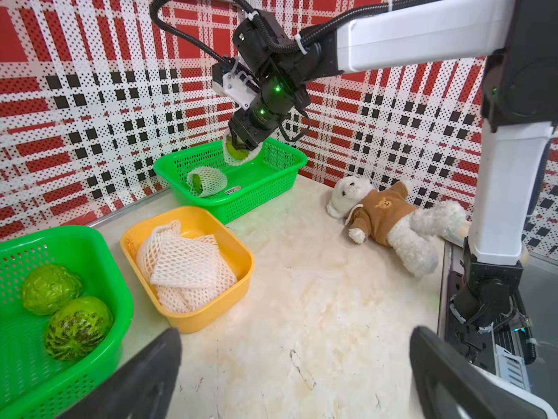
What left-right shift would put the TCP in line with the fruit at (x=52, y=285)? Use cm.
=> My estimate is 36 cm left.
